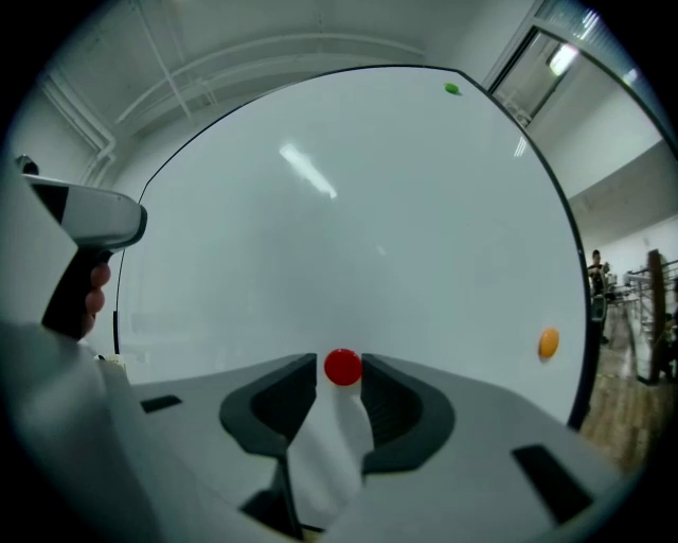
Query: Tell me if the whiteboard seen at (350,213) is beyond 3 in from the camera. Yes or no?
Result: yes
Query: Identify whichever of the round red magnet seen at (341,368) and the spot at pixel (325,189) lies farther from the camera.
Result: the spot at pixel (325,189)
Query: Estimate the distance from the camera to the spot at pixel (341,326).
Result: 4.8 in
Query: Tell me the depth offset from the spot at pixel (453,298) to the spot at pixel (364,194).
Result: 1.2 in
Query: Is it the spot at pixel (328,256) or the spot at pixel (246,203) that's farther from the camera?
Result: the spot at pixel (246,203)
Query: please estimate depth for the spot at pixel (207,205)
Result: 7.4 in
